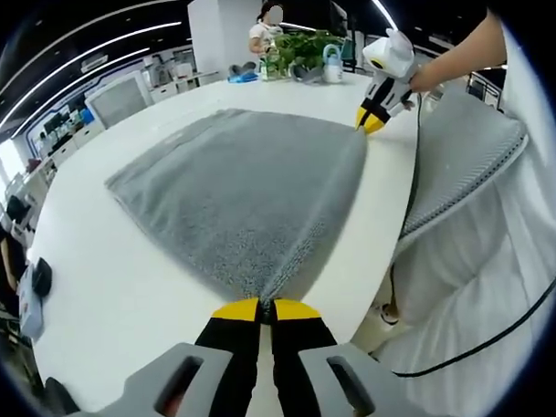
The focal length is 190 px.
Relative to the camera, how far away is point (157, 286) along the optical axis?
12.7 centimetres

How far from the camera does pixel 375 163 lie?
244 mm

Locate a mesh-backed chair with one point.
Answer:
(463,158)

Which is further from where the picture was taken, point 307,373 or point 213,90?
point 213,90

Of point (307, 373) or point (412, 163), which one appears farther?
point (412, 163)

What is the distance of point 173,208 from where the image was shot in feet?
0.585

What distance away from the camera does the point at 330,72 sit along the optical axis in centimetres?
72.5

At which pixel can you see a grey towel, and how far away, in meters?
(239, 185), 0.200 meters

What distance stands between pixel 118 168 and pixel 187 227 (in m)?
0.292

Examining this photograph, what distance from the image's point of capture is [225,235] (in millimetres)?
154

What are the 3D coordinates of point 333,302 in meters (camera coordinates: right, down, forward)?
(0.039, 0.066, 0.120)

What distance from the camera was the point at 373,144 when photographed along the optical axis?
0.287 m

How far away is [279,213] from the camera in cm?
17.1

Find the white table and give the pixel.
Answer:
(107, 263)

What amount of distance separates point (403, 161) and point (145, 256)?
1.175 ft

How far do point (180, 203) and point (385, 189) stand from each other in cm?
23.1

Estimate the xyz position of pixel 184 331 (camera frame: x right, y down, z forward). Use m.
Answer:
(-0.065, 0.086, 0.104)

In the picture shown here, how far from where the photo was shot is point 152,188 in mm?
203

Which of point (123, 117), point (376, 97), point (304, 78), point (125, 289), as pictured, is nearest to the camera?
point (125, 289)

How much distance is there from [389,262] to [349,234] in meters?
0.045
